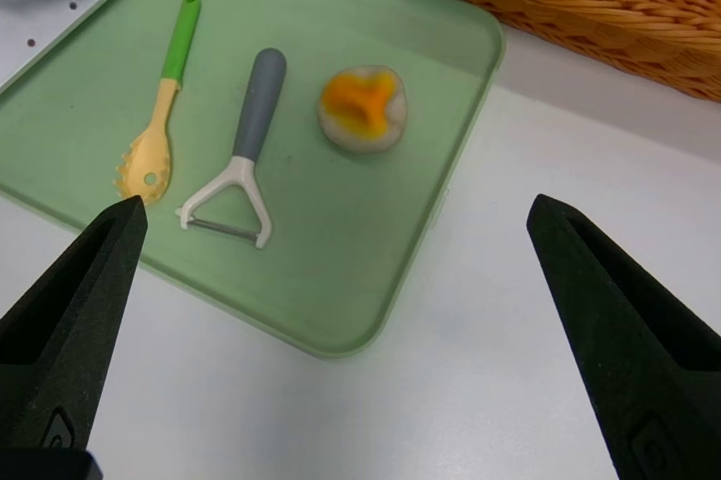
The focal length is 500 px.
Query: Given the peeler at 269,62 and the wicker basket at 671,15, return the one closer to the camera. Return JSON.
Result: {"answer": "wicker basket"}
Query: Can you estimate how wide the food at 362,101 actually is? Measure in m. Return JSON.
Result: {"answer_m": 0.058}
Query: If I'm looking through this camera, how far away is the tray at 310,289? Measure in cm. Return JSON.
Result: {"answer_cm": 33.8}
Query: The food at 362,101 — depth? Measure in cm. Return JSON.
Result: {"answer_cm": 31.6}
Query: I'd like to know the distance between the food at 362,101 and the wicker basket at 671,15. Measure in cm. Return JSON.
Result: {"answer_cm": 16.4}
